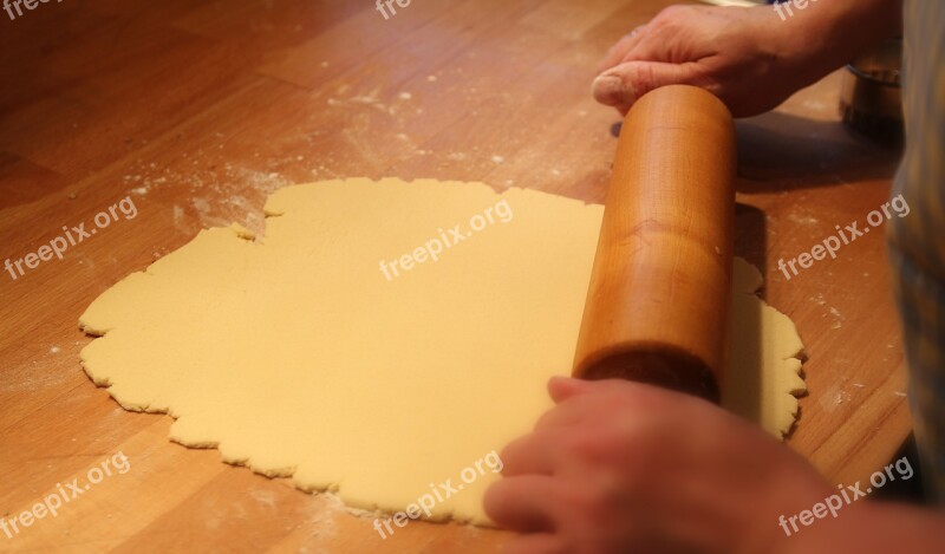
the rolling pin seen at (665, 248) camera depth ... 35.9 in
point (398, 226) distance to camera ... 42.2 in
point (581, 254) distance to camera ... 41.4 in
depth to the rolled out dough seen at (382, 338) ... 38.5 in
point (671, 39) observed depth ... 45.2 in
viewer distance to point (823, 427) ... 37.1 in
